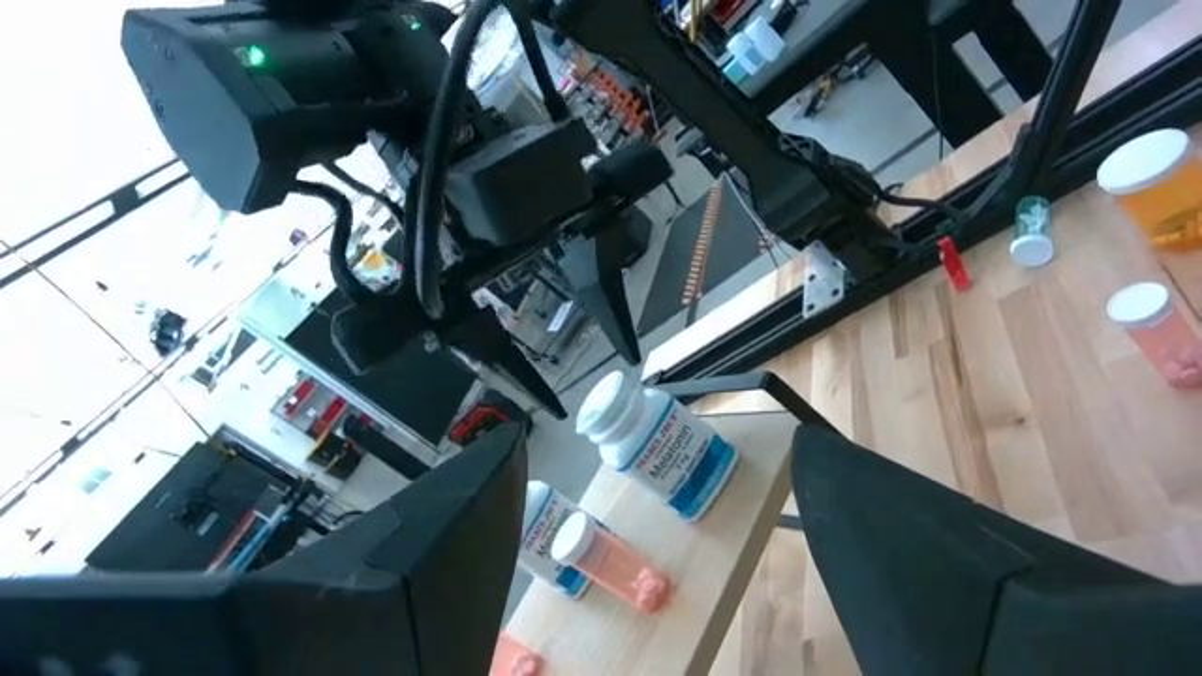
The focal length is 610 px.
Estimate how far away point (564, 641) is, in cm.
36.0
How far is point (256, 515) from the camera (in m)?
2.904
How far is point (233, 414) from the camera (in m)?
3.969
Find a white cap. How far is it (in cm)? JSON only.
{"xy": [1146, 160], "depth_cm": 35.7}
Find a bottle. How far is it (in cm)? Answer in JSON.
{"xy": [662, 447], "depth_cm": 32.6}
